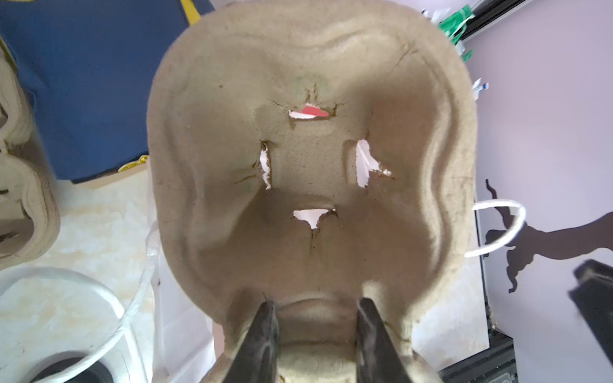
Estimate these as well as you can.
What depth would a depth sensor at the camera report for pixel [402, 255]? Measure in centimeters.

10

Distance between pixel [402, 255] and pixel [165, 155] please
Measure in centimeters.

9

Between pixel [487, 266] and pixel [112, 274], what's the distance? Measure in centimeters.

79

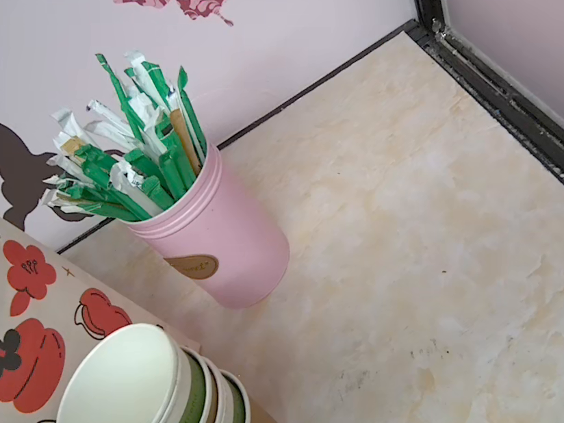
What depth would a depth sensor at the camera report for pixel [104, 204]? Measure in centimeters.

40

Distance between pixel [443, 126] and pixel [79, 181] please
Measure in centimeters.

38

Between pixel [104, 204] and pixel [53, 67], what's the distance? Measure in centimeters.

34

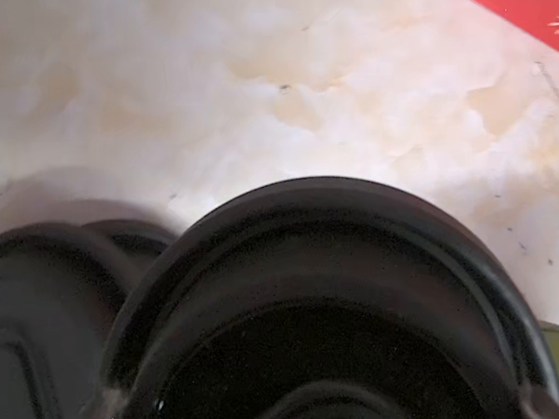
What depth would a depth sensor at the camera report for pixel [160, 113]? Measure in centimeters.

24

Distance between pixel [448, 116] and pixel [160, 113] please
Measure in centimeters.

14

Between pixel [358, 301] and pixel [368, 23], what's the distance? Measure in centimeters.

20

